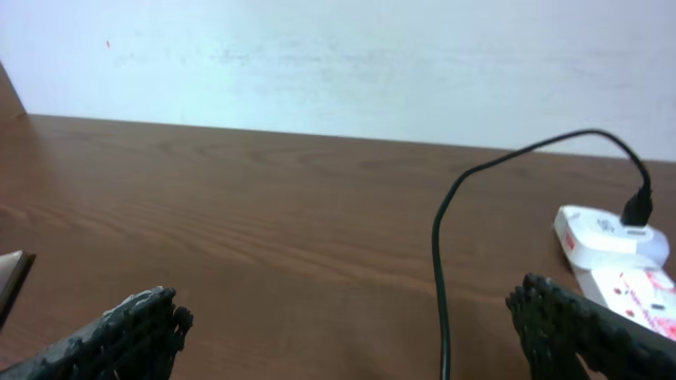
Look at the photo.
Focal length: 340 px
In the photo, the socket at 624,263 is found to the right of the gripper.
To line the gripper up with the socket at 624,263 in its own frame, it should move 24.5 centimeters to the right and 10.6 centimeters down.
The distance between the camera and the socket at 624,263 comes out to 28.7 centimeters.
